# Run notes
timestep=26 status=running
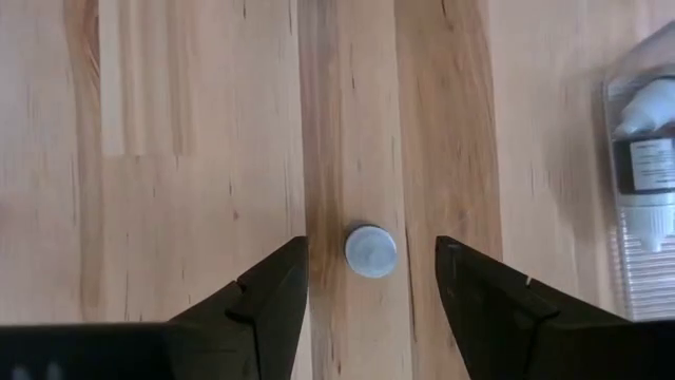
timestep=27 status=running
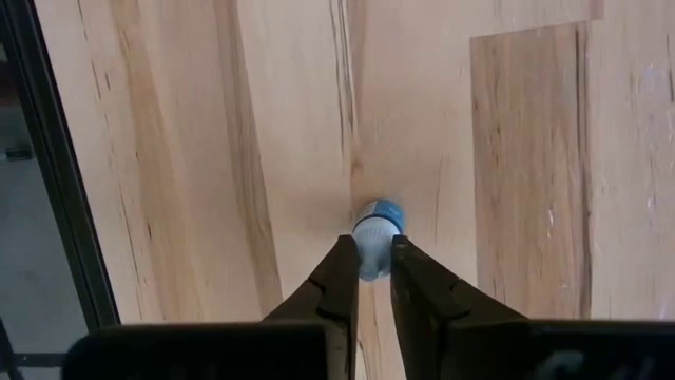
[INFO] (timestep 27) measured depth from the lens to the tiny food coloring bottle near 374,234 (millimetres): 108
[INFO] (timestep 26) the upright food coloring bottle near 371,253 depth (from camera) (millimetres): 147
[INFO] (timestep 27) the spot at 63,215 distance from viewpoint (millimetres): 168
